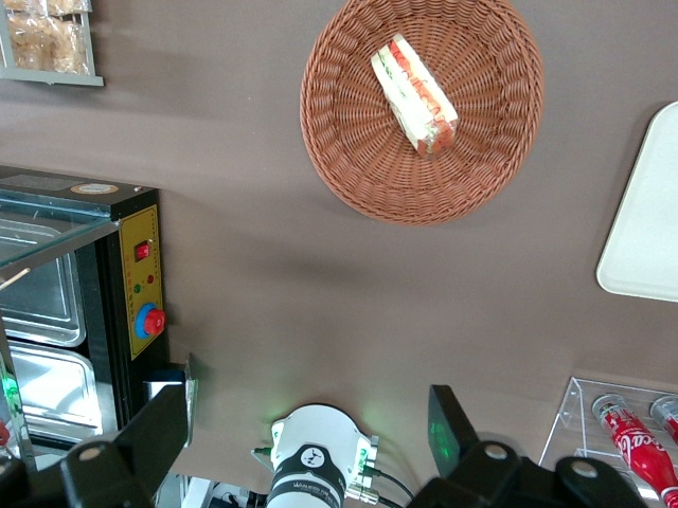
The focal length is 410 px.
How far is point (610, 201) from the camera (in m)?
0.563
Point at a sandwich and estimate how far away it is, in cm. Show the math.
Location: (415, 92)
Edge pixels: (393, 109), (434, 81)
Size in the image = √((434 - 393)² + (109 - 81)²) = 50 px
Real size ≈ 5.4 cm
Distance from the camera = focal length · real size / size in the image = 410 · 5.4 / 50 = 44.3 cm
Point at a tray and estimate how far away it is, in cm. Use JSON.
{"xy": [646, 223], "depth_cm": 56.5}
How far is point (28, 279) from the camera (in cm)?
64.1
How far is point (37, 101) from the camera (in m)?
0.625
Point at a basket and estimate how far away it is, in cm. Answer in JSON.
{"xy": [350, 160], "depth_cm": 57.6}
